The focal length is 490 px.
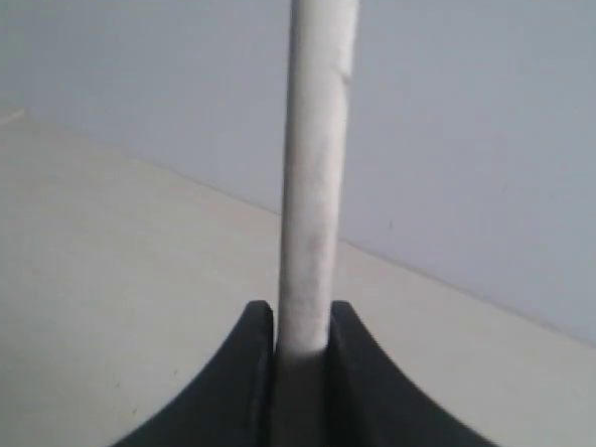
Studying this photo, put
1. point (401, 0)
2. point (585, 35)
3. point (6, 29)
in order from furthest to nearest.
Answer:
point (6, 29) → point (401, 0) → point (585, 35)

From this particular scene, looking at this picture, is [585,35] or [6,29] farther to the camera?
[6,29]

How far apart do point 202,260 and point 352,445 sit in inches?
18.15

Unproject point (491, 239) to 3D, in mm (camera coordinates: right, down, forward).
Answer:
(176, 14, 455)

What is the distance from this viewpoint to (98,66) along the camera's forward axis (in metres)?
0.61

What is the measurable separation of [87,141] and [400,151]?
46.8 centimetres

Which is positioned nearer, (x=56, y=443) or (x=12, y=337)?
(x=56, y=443)

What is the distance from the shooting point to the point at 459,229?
1.532ft

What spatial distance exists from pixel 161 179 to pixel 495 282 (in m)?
0.41

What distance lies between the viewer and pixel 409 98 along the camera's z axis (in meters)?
0.41

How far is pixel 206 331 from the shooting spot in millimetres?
454

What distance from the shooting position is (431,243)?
19.52 inches

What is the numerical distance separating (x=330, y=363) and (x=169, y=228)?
0.49 metres

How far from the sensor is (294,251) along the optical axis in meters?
0.09

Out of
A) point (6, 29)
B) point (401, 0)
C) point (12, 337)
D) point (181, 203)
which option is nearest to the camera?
point (401, 0)

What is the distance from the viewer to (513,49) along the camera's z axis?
1.138 feet

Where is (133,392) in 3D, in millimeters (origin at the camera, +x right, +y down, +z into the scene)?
(-132, 134, 406)

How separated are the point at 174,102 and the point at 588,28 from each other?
417mm

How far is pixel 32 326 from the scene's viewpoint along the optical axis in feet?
1.48

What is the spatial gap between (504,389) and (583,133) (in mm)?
215

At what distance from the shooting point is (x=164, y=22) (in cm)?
50.4

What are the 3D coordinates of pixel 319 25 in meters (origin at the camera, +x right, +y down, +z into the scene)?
(0.003, -0.030, 0.075)

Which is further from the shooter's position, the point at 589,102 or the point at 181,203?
the point at 181,203
